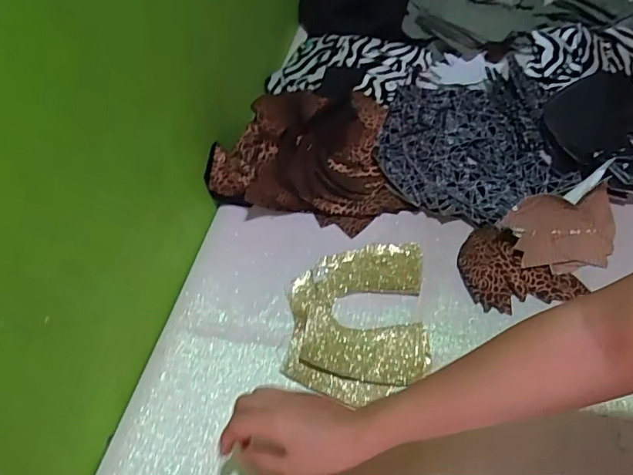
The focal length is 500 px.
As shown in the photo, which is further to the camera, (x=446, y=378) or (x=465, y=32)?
(x=465, y=32)

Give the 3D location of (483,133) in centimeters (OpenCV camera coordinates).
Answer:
(23.1, -14.4, 66.3)

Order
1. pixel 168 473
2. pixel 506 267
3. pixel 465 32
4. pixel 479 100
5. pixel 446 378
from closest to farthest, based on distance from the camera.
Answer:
pixel 446 378 → pixel 168 473 → pixel 506 267 → pixel 479 100 → pixel 465 32

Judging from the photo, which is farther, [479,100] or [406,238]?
[479,100]

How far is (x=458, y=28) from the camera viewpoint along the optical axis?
787 mm

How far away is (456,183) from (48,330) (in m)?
0.45

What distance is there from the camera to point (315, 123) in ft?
2.02

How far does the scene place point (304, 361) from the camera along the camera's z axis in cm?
51.9

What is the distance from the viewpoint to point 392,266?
0.57m

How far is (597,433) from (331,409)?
0.878 feet

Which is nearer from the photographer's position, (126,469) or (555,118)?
(126,469)

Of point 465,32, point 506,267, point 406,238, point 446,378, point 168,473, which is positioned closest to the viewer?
point 446,378

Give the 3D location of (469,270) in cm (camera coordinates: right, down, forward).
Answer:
(17.6, 3.7, 55.1)

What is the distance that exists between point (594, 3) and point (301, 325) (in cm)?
72.4

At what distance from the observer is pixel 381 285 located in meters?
0.56

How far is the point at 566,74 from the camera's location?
70.9cm

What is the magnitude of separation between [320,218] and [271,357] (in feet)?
0.62

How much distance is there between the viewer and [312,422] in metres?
0.41

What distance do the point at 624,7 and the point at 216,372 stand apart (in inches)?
33.24

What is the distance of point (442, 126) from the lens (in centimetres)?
67.0

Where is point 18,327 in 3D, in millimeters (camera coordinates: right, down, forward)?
(-209, 64, 386)

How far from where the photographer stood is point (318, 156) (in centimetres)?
62.3

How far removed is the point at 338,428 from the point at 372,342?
5.30 inches
